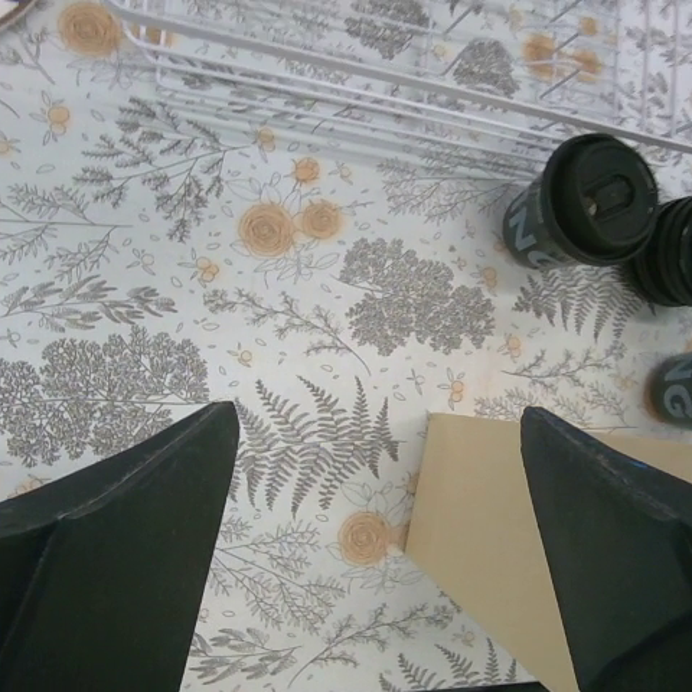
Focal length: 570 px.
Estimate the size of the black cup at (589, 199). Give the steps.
Actual span ≈ 9.9 cm
Edges: (512, 203), (656, 197)
Span in pixels = √((656 - 512)² + (203 - 197)²) = 144 px
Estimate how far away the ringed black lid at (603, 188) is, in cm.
38.6
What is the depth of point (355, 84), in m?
0.440
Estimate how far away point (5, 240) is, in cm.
36.8
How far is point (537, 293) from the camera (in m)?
0.471
